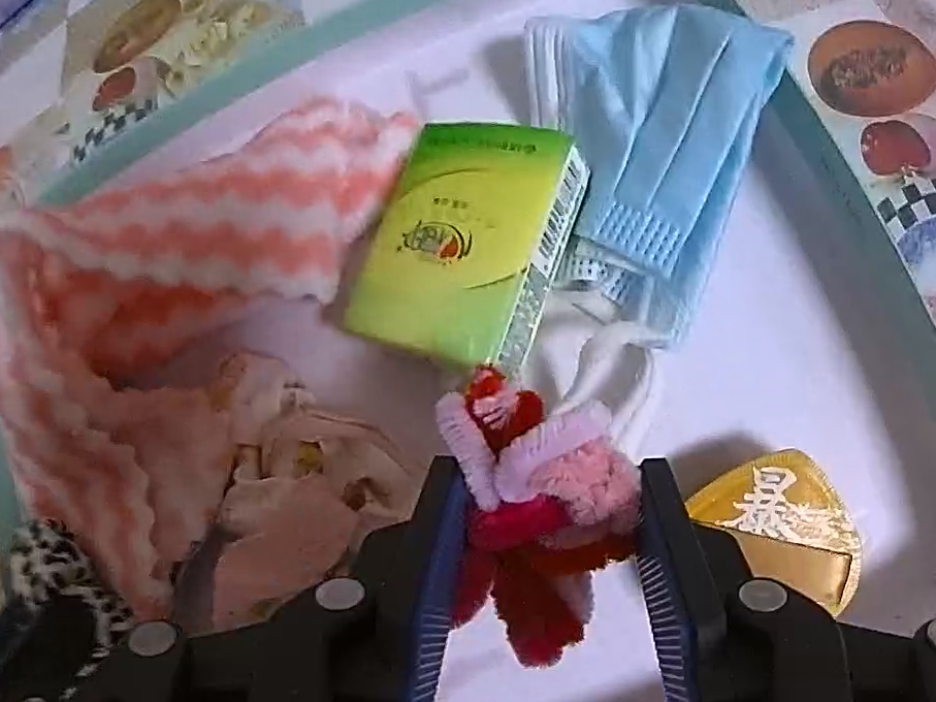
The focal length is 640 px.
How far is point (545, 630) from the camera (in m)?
0.11
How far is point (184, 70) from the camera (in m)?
0.22
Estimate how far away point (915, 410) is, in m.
0.15
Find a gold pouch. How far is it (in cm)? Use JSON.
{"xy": [778, 521], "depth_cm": 14.3}
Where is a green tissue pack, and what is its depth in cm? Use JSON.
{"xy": [469, 230], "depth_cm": 15.6}
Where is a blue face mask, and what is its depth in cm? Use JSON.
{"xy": [664, 138], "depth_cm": 15.6}
